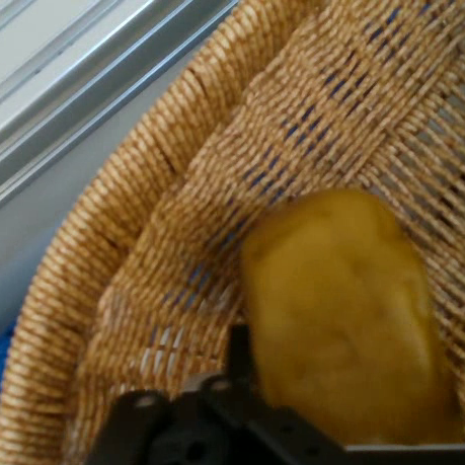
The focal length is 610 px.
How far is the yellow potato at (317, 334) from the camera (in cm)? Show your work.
Actual size ≈ 4.9 cm
Endpoints: (251, 350), (432, 307)
Apparent size = √((432 − 251)² + (350 − 307)²) = 186 px
Depth = focal length × actual size ÷ apparent size = 610 × 4.9 ÷ 186 = 16.1 cm
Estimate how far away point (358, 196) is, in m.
0.17
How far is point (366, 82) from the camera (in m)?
0.21
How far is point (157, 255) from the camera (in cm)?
18.8
